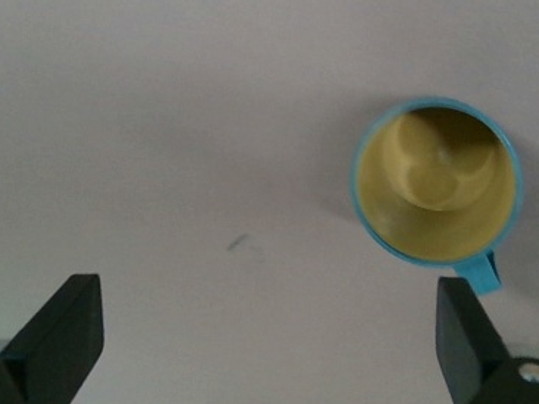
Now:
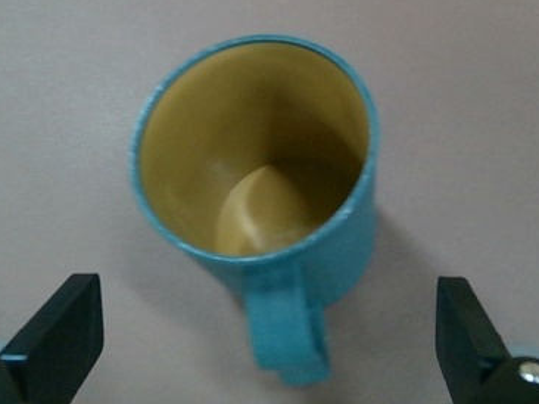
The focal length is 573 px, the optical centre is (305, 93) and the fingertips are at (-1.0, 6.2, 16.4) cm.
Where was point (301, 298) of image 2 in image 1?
[488, 266]
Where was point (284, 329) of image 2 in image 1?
[481, 282]
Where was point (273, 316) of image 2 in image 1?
[474, 278]
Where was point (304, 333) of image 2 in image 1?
[490, 278]
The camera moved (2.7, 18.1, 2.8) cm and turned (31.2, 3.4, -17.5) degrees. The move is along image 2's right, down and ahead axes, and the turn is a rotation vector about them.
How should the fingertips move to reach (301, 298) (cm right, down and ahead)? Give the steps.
Same point in image 1: (488, 266)
Lens distortion: small
With the camera's turn undone = (488, 266) rotated by (-31.2, -3.4, 17.5) degrees = (377, 792)
Parallax in y = 792 − 298 = 494 px
Pixels from centre = 792 − 93 = 699 px
Depth = (focal length × move down − pixels from centre × move ahead) ÷ parallax = (573 × 18.1 − 699 × 2.8) ÷ 494 = (10371.3 − 1957.2) ÷ 494 = 8414.1 ÷ 494 = 17.0 cm
Right of the camera = (x − centre x) × depth ÷ focal length = (301 − 305) × 17.0 ÷ 573 = -0.1 cm
Down from the camera = (y − centre y) × depth ÷ focal length = (298 − 93) × 17.0 ÷ 573 = 6.1 cm
Offset = (right, down, depth) − fingertips = (-0.1, 6.1, 17.0) − (-1.0, 6.2, 16.4) = (0.9, -0.1, 0.6) cm
If I closed now, would that point be between the fingertips? maybe
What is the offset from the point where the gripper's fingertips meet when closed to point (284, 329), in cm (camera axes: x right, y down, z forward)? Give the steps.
Same point in image 1: (481, 282)
Lens distortion: small
With the camera's turn undone = (481, 282) rotated by (-31.2, -3.4, 17.5) degrees = (362, 823)
Parallax in y = 823 − 329 = 494 px
Pixels from centre = 823 − 93 = 730 px
Depth = (focal length × move down − pixels from centre × move ahead) ÷ parallax = (573 × 18.1 − 730 × 2.8) ÷ 494 = (10371.3 − 2044) ÷ 494 = 8327.3 ÷ 494 = 16.9 cm
Right of the camera = (x − centre x) × depth ÷ focal length = (284 − 305) × 16.9 ÷ 573 = -0.6 cm
Down from the camera = (y − centre y) × depth ÷ focal length = (329 − 93) × 16.9 ÷ 573 = 7.0 cm
Offset = (right, down, depth) − fingertips = (-0.6, 7.0, 16.9) − (-1.0, 6.2, 16.4) = (0.4, 0.8, 0.5) cm
If I closed now, would that point be between the fingertips? yes
